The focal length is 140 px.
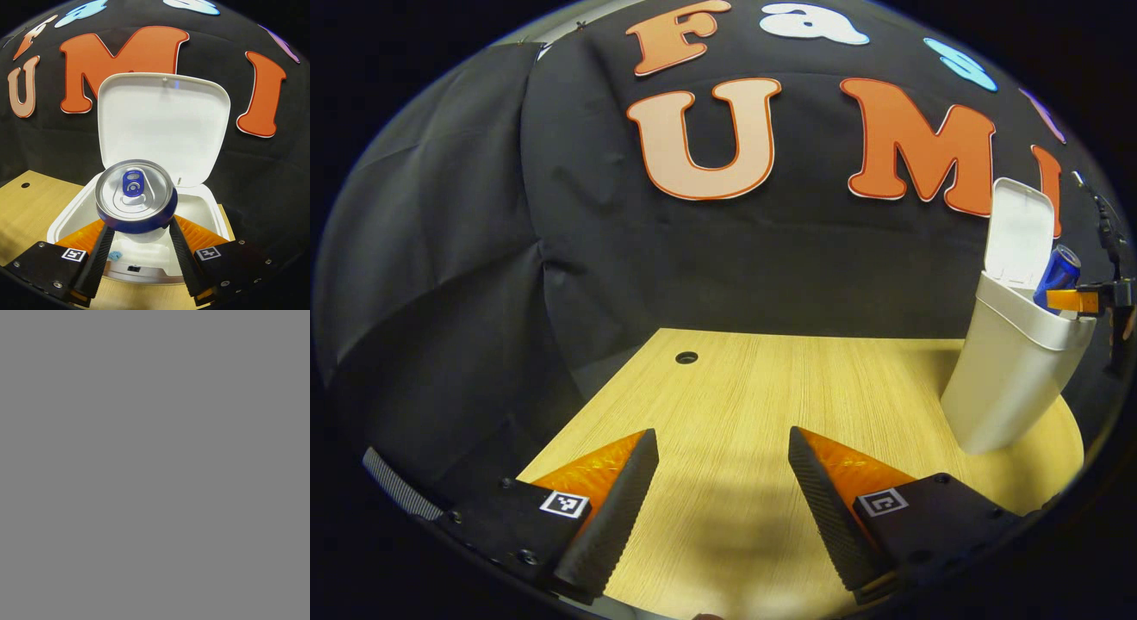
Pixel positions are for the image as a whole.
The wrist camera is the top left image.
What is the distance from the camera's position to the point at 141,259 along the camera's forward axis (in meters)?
0.245

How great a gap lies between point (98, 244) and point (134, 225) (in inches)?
1.57

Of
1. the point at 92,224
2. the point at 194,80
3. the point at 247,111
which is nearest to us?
the point at 92,224

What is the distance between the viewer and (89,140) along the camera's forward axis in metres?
0.392

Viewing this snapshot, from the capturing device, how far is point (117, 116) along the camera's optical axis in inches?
7.44

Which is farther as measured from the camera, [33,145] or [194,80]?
[33,145]

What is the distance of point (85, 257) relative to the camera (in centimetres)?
5.5

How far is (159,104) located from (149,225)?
0.530 feet

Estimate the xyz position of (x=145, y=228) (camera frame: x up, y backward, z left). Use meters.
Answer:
(-0.055, -0.079, 0.005)

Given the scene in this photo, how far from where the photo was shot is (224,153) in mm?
371

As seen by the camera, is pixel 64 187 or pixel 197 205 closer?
pixel 197 205

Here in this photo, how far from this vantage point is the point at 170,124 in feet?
0.619

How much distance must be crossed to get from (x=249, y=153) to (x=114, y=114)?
39.8 centimetres

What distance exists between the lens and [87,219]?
163mm

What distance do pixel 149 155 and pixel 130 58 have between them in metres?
0.258

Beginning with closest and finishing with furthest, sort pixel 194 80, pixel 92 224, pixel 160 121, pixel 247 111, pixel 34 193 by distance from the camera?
pixel 92 224
pixel 194 80
pixel 160 121
pixel 247 111
pixel 34 193

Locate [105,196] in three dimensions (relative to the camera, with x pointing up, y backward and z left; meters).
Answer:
(-0.033, -0.087, 0.033)

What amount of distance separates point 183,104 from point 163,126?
4.5cm

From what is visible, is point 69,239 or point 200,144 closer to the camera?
point 69,239

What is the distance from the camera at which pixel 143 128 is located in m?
0.196

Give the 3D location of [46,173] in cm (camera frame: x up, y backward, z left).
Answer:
(-10.8, -56.0, 57.7)

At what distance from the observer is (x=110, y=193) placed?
0.291ft

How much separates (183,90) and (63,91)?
0.337 metres
